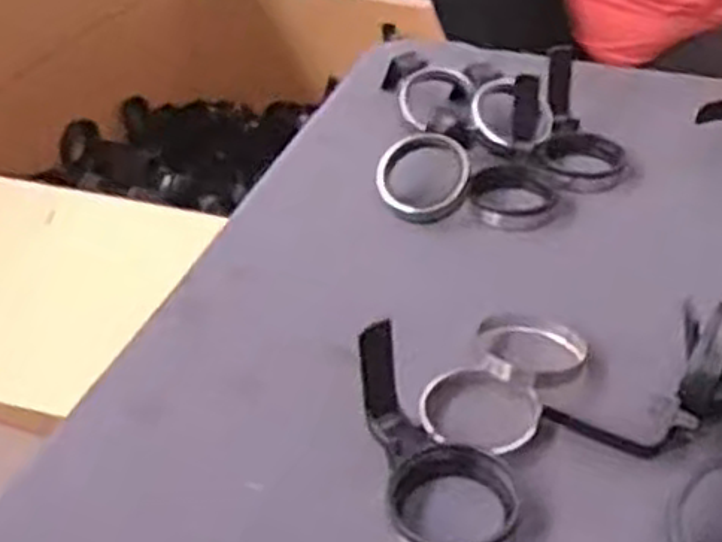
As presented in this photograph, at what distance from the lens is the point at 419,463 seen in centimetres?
54.8

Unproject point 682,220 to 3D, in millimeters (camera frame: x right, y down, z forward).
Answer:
(253, -41, 761)

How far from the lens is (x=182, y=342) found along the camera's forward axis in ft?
2.11

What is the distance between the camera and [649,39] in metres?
1.19

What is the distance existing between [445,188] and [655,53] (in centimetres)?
56.9

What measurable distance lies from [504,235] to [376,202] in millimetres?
104

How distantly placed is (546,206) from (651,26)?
0.51 metres

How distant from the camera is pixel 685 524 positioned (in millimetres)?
523

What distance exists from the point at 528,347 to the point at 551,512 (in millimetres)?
131

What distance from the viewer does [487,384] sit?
0.61m

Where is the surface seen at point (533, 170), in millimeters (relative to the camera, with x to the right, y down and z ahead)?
(145, -84, 814)

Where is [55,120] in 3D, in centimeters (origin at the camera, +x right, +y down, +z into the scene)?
(-40.1, -20.3, 132.7)

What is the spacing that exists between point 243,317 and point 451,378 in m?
0.15

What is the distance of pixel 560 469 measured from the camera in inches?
21.92

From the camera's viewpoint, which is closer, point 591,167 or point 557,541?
point 557,541

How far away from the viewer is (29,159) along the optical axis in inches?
50.75

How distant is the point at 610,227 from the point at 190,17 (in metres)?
0.94

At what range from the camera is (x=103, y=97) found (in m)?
1.40

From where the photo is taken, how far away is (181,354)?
63.6 cm
